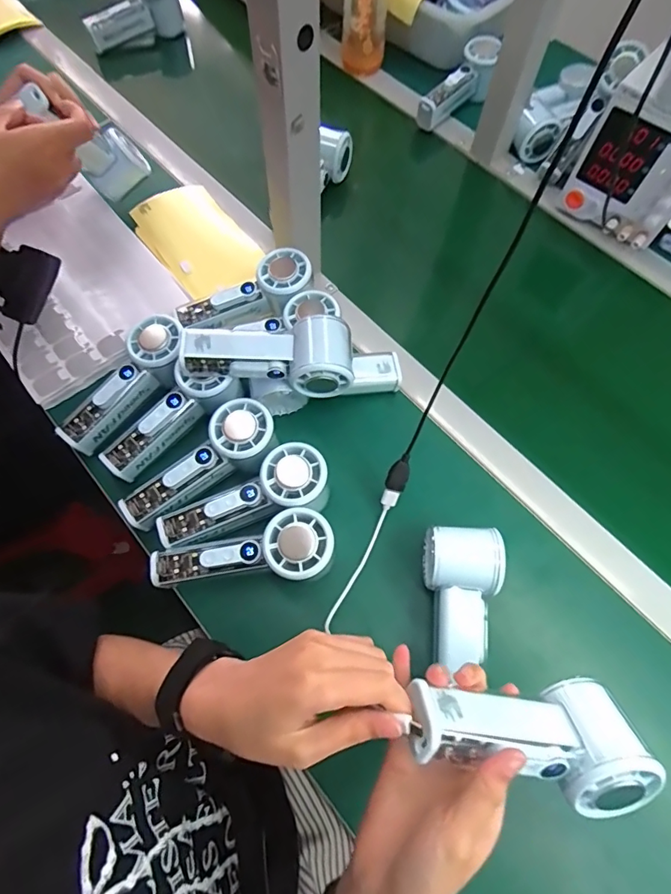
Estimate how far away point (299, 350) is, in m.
0.389
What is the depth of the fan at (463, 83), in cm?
66.3
